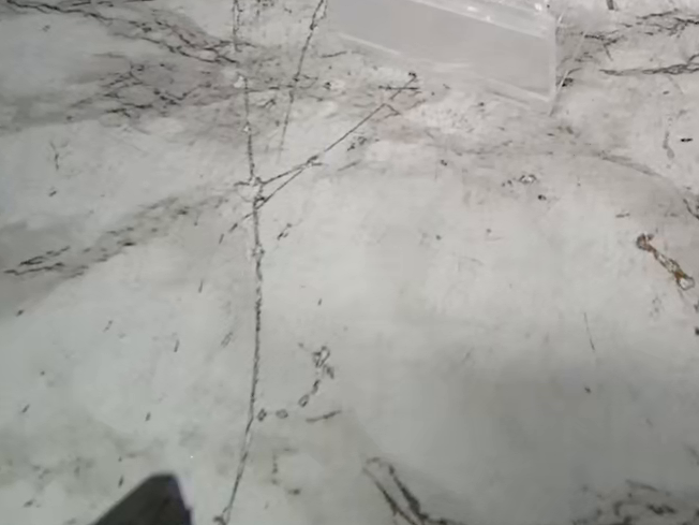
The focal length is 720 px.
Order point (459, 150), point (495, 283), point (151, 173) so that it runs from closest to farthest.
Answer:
point (495, 283) < point (459, 150) < point (151, 173)

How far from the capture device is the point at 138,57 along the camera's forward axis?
0.853 feet

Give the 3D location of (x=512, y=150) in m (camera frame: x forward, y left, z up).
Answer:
(0.209, -0.048, 0.031)

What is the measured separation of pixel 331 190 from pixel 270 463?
6.9 centimetres

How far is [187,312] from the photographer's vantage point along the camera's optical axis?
209mm

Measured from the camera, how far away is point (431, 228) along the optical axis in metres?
0.204

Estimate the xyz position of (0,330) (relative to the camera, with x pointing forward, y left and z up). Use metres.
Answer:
(0.220, 0.084, -0.013)

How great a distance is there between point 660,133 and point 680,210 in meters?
0.026

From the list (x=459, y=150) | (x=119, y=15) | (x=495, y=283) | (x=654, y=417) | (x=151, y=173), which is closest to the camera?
(x=654, y=417)

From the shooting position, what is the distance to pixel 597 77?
8.44 inches

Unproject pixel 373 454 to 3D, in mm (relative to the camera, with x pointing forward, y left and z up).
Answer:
(180, -8, -40)

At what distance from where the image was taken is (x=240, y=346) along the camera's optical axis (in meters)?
0.201

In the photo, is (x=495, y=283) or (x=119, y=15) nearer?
(x=495, y=283)

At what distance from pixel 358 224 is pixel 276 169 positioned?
0.033 meters

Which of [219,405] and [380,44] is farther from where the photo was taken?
[380,44]

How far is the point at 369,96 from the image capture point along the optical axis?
0.231m

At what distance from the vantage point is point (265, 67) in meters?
0.246

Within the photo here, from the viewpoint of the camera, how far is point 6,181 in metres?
0.245

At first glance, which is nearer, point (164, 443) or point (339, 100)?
point (164, 443)

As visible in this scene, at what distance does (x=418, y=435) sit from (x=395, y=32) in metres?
0.108

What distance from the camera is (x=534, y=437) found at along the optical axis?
0.564ft

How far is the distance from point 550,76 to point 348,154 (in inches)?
2.52

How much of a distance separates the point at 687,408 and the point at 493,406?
0.046 m
